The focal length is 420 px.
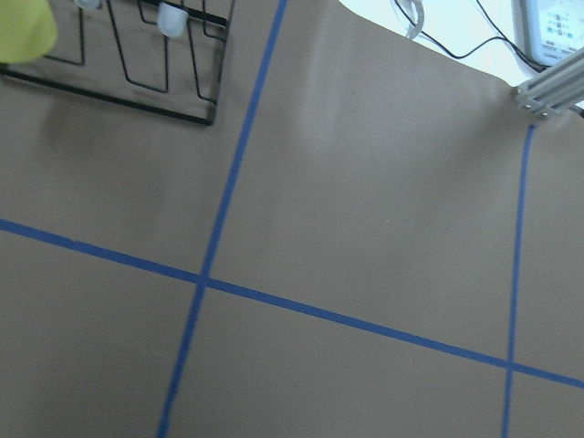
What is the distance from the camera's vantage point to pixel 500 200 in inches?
23.19

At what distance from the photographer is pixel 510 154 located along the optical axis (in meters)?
0.610

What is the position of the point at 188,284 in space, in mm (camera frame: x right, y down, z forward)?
(-110, 67, 449)

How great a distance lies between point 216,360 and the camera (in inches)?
17.44

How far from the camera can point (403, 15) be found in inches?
25.44

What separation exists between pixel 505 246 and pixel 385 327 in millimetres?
214

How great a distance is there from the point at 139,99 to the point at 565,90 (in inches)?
21.90

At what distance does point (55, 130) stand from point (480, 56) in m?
0.658

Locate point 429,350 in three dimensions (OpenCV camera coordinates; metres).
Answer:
(0.167, 0.158, 0.516)

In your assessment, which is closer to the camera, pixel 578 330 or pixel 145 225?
pixel 145 225

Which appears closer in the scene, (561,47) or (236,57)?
(236,57)

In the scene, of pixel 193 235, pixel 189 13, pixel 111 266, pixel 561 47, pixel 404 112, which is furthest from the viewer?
pixel 561 47

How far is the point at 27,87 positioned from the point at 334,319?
0.414 metres

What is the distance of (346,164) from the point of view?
1.738ft

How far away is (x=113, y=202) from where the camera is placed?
44.3 centimetres

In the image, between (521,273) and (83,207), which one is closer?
(83,207)

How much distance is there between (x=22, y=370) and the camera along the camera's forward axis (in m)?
0.393

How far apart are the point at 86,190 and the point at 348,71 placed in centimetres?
35.0

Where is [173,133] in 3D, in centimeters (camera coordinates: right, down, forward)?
(-13.2, -9.7, 47.4)

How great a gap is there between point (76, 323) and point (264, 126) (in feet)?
0.961

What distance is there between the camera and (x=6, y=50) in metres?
0.345

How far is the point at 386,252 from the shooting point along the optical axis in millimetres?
524

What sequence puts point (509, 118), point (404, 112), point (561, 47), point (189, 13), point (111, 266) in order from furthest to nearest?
point (561, 47)
point (509, 118)
point (404, 112)
point (189, 13)
point (111, 266)
